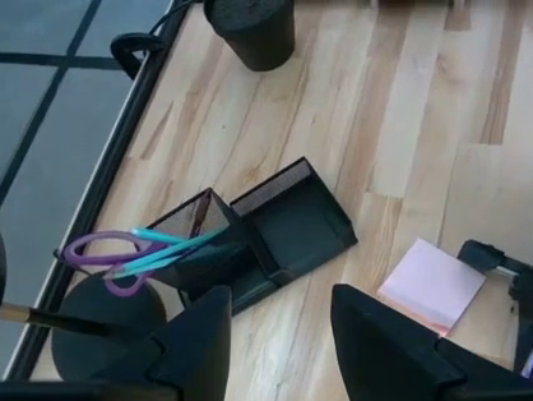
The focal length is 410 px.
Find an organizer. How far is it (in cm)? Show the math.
Location: (284, 229)
Edges: (167, 283), (328, 189)
Apparent size = √((328 - 167)² + (283 - 189)²) = 186 px
True size ≈ 21.4 cm
Distance from the camera = focal length × true size / apparent size = 410 × 21.4 / 186 = 47.2 cm
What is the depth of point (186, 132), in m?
0.600
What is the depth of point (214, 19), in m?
0.525
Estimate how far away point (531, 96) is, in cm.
45.8
